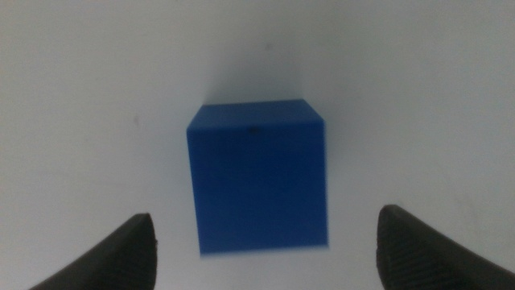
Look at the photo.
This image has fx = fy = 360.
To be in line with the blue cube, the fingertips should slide 0.4 centimeters to the left.
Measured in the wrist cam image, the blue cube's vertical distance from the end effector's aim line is 1.1 centimeters up.
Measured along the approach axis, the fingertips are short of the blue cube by 2.1 centimeters.
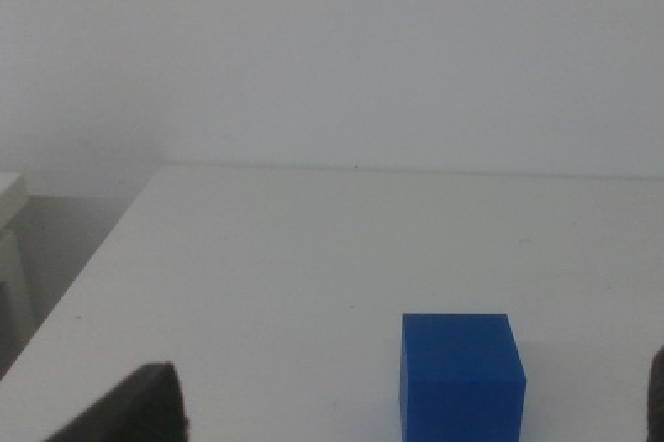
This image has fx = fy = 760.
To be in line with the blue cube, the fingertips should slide 2.3 centimeters to the right.
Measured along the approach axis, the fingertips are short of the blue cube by 16.9 centimeters.
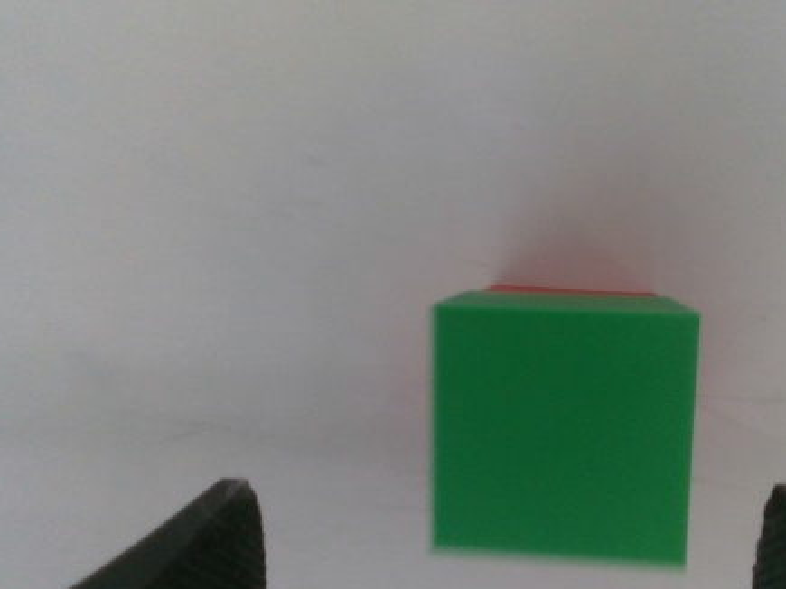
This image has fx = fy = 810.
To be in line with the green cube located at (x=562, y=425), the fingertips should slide 1.2 centimeters to the right.
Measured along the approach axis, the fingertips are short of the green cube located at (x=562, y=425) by 2.7 centimeters.
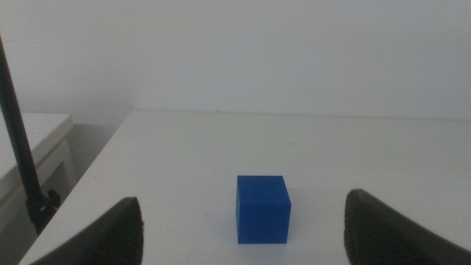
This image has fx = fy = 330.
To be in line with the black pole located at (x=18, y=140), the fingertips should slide 28.8 centimeters to the left.
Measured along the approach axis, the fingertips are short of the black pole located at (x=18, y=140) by 30.8 centimeters.
